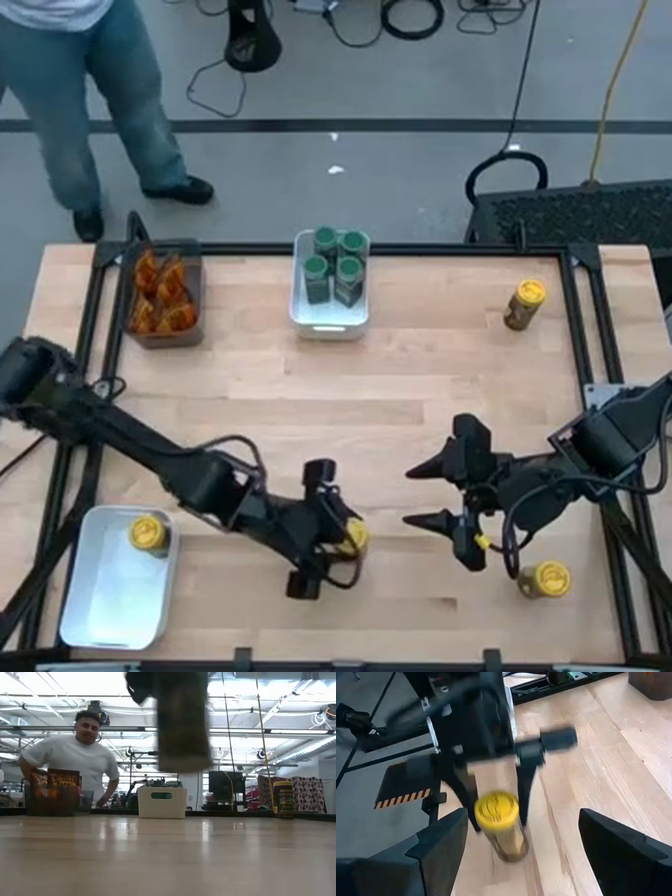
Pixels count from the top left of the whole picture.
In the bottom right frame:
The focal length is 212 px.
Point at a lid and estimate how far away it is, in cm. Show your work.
Pixel: (497, 810)
Edges: (475, 810), (519, 810)
Apparent span = 519 - 475 = 44 px
Actual span: about 4.7 cm
Depth = focal length * actual span / apparent span = 212 * 4.7 / 44 = 22.6 cm
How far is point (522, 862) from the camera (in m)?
0.344
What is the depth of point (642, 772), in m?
0.382
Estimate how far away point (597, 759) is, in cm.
42.5
